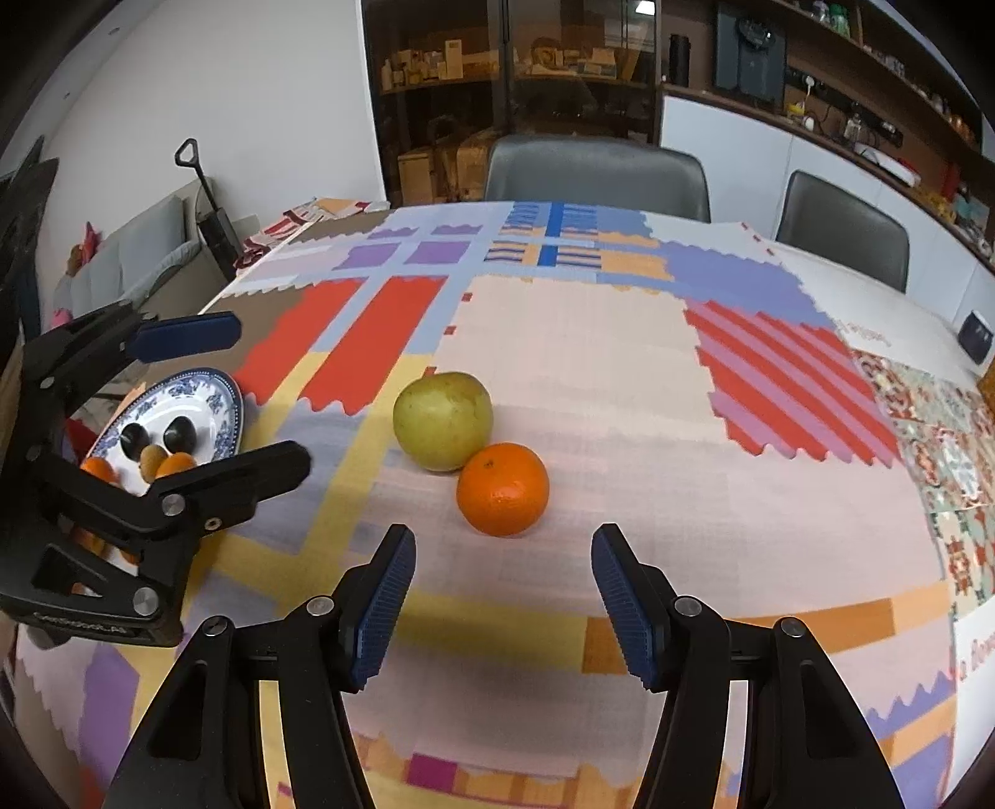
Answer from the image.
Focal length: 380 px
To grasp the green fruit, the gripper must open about 4.7 cm.
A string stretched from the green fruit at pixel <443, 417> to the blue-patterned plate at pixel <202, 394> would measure 22.8 cm.
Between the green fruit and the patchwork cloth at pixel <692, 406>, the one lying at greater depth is the patchwork cloth.
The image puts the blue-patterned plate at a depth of 23.9 cm.
